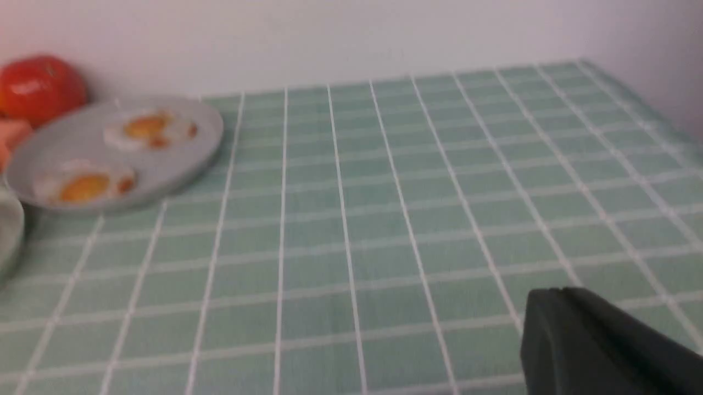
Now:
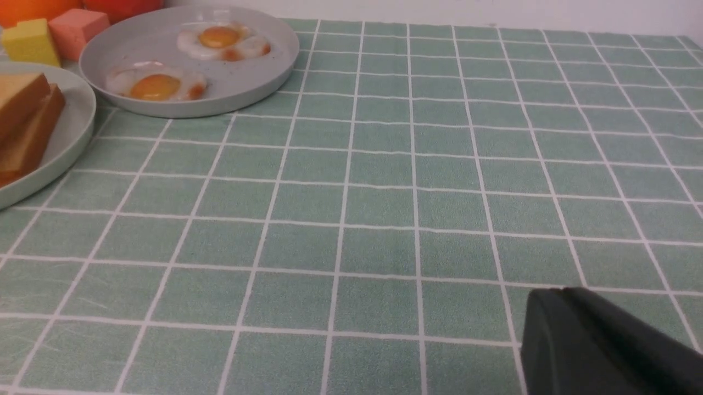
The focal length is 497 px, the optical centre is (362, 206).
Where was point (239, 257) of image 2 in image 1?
[180, 347]
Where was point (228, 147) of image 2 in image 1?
[161, 237]
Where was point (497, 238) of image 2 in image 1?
[429, 283]
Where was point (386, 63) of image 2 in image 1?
[311, 127]
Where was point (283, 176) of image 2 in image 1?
[218, 257]
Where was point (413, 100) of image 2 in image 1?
[339, 161]
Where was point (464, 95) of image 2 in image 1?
[387, 149]
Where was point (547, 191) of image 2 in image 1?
[471, 229]
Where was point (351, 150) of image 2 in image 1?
[284, 220]
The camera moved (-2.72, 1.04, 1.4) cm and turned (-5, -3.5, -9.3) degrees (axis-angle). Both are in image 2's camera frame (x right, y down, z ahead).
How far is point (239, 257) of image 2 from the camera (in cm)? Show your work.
Same point in image 1: (180, 347)
Lens distortion: small
Corrected for the turn = (180, 347) rotated by (5, 3.5, 9.3) degrees = (200, 272)
Parallax in x = 200 − 239 = -39 px
Pixels from centre = 200 − 362 = -162 px
Depth = (focal length × move right − pixels from centre × move ahead) ÷ parallax = (497 × (-2.72) − (-162) × 1.4) ÷ (-39) = (-1351.84 − (-226.8)) ÷ (-39) = -1125.04 ÷ (-39) = 28.8 cm
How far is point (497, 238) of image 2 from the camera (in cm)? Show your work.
Same point in image 1: (429, 283)
Lens distortion: small
Corrected for the turn = (429, 283) rotated by (5, 3.5, 9.3) degrees = (449, 252)
Parallax in x = 449 − 497 = -48 px
Pixels from centre = 449 − 362 = 87 px
Depth = (focal length × move right − pixels from centre × move ahead) ÷ parallax = (497 × (-2.72) − 87 × 1.4) ÷ (-48) = (-1351.84 − 121.8) ÷ (-48) = -1473.64 ÷ (-48) = 30.7 cm
